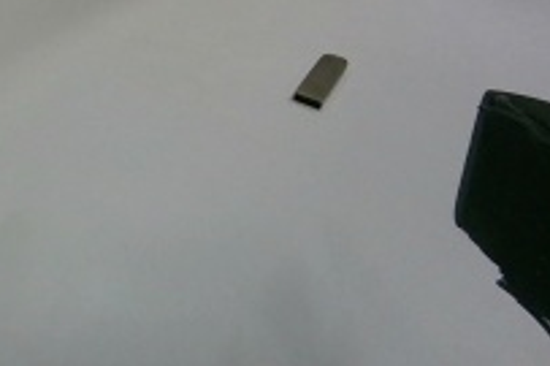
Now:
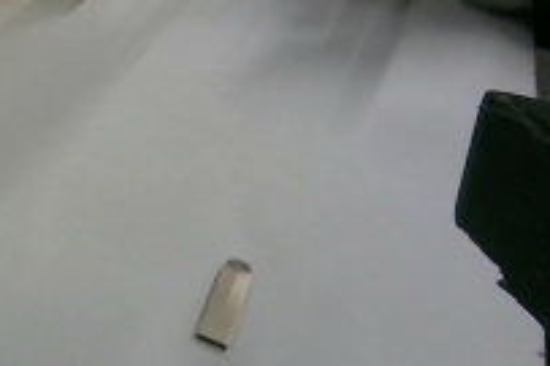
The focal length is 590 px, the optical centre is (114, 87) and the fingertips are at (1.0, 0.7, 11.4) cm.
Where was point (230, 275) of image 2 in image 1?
[330, 63]
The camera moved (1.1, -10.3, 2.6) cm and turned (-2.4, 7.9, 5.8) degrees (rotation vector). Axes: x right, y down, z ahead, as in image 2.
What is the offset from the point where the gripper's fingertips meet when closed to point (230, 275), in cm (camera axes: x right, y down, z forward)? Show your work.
In image 1: (330, 63)
Lens distortion: small
Without the rotation = (330, 63) rotated by (2.4, -7.9, -5.8) degrees = (238, 23)
Disparity in y = 23 − 275 = -252 px
Pixels from centre = 23 − 87 = -64 px
Depth = (focal length × move down − pixels from centre × move ahead) ÷ disparity = (590 × (-10.3) − (-64) × 2.6) ÷ (-252) = (-6077 − (-166.4)) ÷ (-252) = -5910.6 ÷ (-252) = 23.5 cm
Right of the camera = (x − centre x) × depth ÷ focal length = (230 − 114) × 23.5 ÷ 590 = 4.6 cm
Down from the camera = (y − centre y) × depth ÷ focal length = (275 − 87) × 23.5 ÷ 590 = 7.5 cm
Offset = (right, down, depth) − fingertips = (4.6, 7.5, 23.5) − (1.0, 0.7, 11.4) = (3.6, 6.8, 12.1) cm
Between the fingers? no
